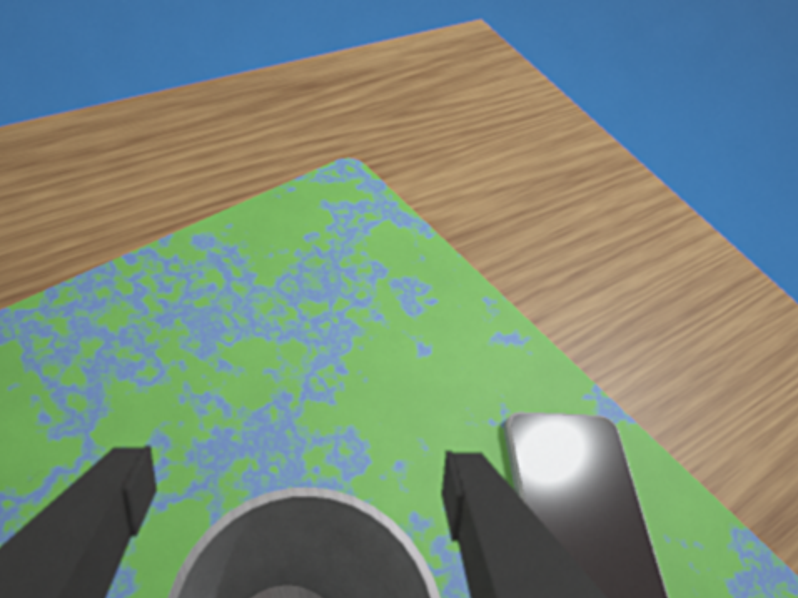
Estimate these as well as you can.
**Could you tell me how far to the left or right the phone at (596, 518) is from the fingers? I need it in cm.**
right: 15.0 cm

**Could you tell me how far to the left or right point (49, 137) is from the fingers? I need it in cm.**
left: 20.3 cm

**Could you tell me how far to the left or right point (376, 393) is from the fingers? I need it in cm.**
right: 3.2 cm

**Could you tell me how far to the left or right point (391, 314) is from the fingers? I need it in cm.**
right: 4.3 cm

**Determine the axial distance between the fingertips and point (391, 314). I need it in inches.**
9.2 in

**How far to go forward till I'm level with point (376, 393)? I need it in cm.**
18.4 cm

